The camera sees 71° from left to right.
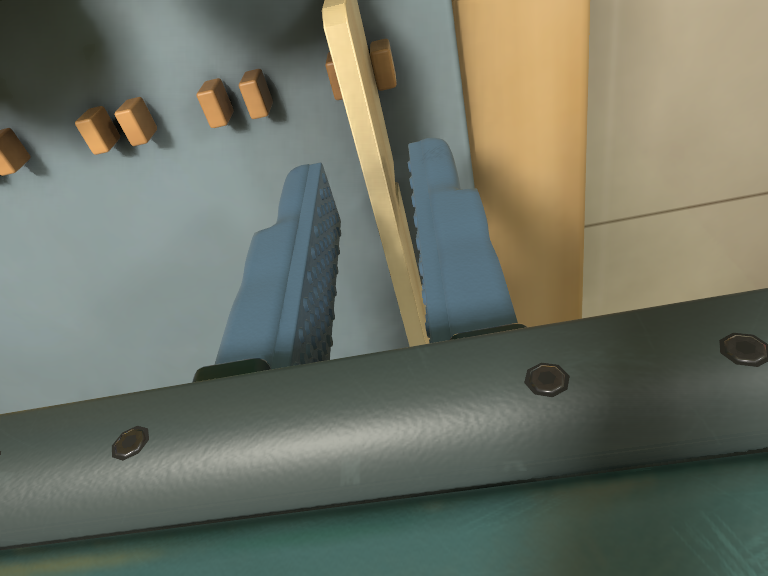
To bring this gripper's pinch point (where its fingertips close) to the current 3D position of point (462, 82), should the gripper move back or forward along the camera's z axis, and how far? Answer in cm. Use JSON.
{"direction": "forward", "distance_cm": 3.8}

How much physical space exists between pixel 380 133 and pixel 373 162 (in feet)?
0.055

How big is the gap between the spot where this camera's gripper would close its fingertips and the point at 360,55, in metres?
0.033

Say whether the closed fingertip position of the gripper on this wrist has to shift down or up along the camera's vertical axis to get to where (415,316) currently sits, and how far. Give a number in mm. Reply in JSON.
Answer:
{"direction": "down", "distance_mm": 39}

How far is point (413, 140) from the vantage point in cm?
19.2

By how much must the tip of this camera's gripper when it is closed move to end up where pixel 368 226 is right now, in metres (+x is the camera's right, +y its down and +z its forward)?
(-0.003, 0.004, 0.065)

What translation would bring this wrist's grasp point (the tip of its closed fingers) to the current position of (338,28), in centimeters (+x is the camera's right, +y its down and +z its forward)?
(-0.8, -3.2, -2.3)

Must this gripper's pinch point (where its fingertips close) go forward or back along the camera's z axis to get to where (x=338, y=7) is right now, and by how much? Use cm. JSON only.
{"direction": "back", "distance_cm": 2.2}

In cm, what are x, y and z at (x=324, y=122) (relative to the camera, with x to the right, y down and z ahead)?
(-2.1, -5.7, 18.7)

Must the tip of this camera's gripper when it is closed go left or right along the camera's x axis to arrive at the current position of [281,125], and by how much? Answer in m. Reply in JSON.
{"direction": "left", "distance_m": 0.033}

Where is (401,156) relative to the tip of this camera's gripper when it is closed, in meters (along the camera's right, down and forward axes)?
(0.009, -0.019, 0.046)

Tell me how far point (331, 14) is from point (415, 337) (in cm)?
10.8

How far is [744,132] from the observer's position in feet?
3.451

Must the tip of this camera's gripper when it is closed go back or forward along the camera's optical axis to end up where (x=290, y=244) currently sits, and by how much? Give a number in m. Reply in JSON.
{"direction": "back", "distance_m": 0.035}

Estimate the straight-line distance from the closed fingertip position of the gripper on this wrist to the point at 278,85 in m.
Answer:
0.057

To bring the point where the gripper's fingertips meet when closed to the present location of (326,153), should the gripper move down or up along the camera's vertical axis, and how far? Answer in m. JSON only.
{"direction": "up", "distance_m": 0.020}

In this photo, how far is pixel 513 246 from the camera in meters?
0.233

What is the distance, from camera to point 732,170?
1105 millimetres

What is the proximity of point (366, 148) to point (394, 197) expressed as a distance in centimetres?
2.8

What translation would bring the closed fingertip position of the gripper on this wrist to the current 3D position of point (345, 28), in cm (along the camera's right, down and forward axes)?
(-0.6, -3.2, -2.3)
